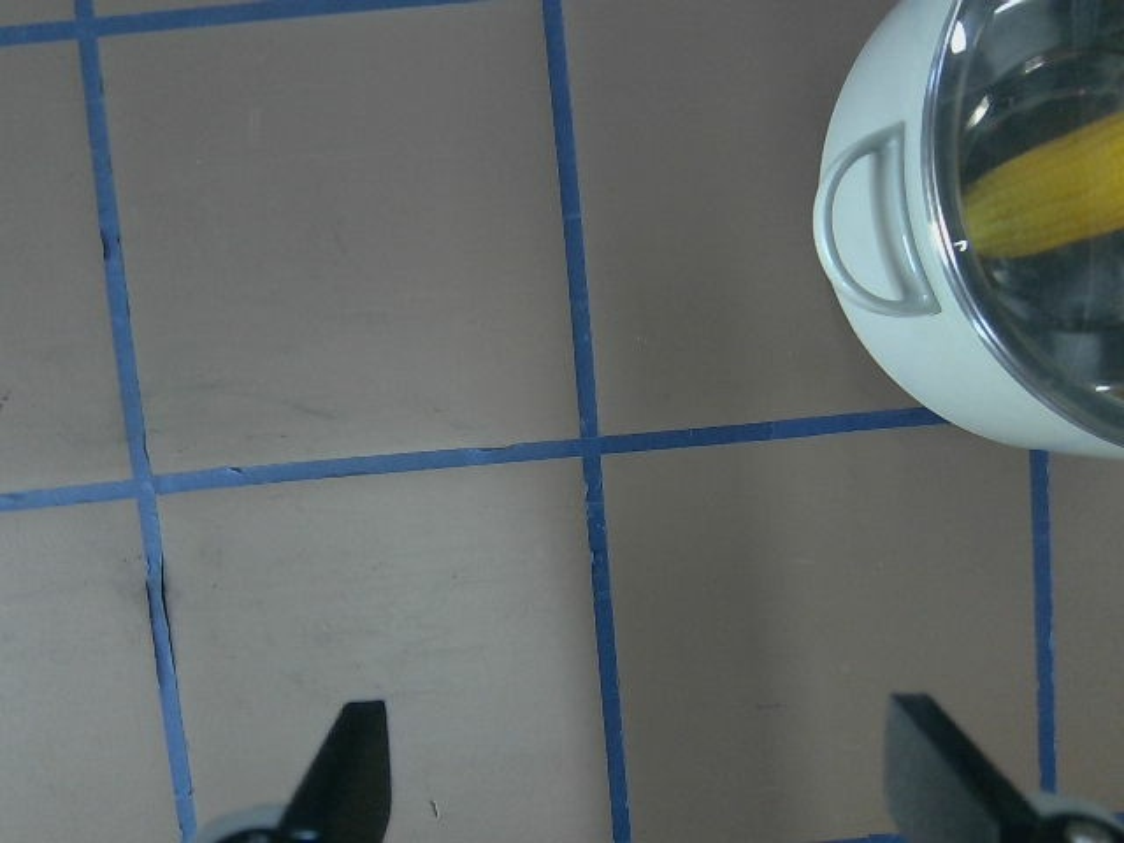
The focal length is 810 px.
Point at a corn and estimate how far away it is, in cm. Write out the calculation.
Location: (1051, 197)
Endpoints: (1037, 147), (1068, 242)
Size in the image = √((1068 - 1037)² + (242 - 147)²) = 100 px
Physical size ≈ 4.3 cm
Distance = focal length × physical size / size in the image = 810 × 4.3 / 100 = 34.8 cm
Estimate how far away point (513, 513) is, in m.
0.43
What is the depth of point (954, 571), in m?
0.44
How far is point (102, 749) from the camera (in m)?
0.45
